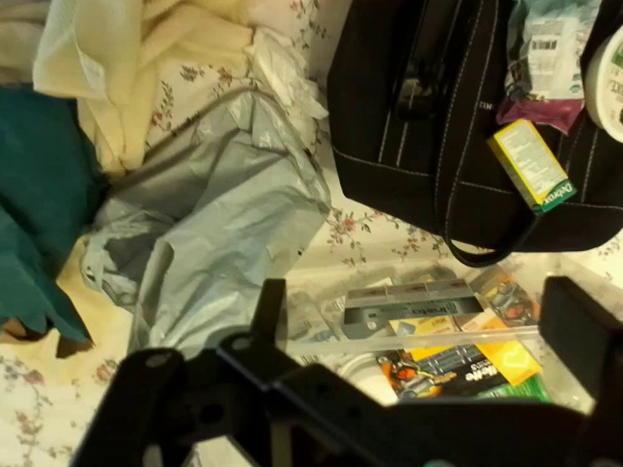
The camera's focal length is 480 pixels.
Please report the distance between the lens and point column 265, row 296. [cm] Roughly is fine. Looks like 14 cm.
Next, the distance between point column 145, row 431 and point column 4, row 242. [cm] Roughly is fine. Estimated: 46 cm.
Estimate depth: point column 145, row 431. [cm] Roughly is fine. 9 cm.
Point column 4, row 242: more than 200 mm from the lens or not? yes
